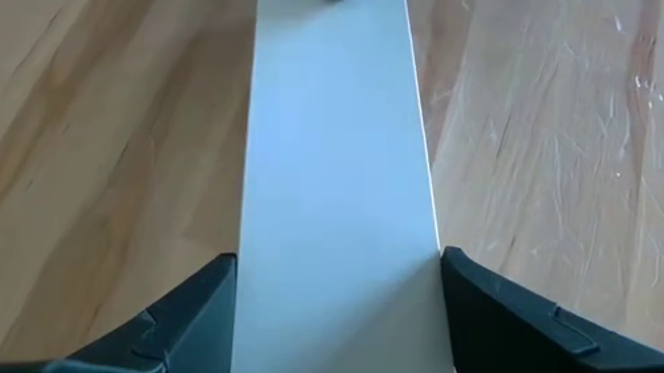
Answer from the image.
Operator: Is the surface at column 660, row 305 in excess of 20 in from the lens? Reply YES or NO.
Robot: NO
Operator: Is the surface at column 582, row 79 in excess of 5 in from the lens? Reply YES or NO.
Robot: YES
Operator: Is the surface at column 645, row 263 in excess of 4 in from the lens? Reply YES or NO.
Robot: YES
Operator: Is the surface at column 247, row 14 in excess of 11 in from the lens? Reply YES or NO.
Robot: NO
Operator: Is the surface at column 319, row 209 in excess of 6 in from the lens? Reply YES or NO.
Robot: NO
